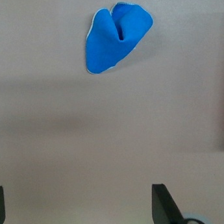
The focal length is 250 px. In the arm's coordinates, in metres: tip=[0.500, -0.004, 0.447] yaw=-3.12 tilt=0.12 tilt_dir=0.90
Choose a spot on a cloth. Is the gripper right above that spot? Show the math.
Cloth: pixel (115, 37)
Going straight down, the gripper lands at: (103, 82)
Error right in the image: about 0.028 m
Error up in the image: about 0.103 m
Image right, in the arm's axes = (cos(yaw), sin(yaw)) = (cos(-3.12), sin(-3.12)) = (-1.000, -0.022)
Image up, in the arm's axes = (-sin(yaw), cos(yaw)) = (0.022, -1.000)
Move = error right * image right + error up * image up = 0.028 * (-1.000, -0.022) + 0.103 * (0.022, -1.000) = (-0.026, -0.104) m
Target = tip + move = (0.500, -0.004) + (-0.026, -0.104) = (0.474, -0.108) m
Distance to move = sqrt((-0.026)^2 + (-0.104)^2) = 0.107 m
Lined up (within 0.02 m)? 0.107 >= 0.02, so no
